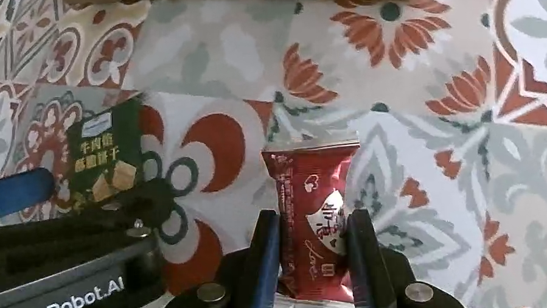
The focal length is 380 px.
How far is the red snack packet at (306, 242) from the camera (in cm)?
12.1
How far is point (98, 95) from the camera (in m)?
0.18
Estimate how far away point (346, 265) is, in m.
0.11
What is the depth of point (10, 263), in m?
0.07
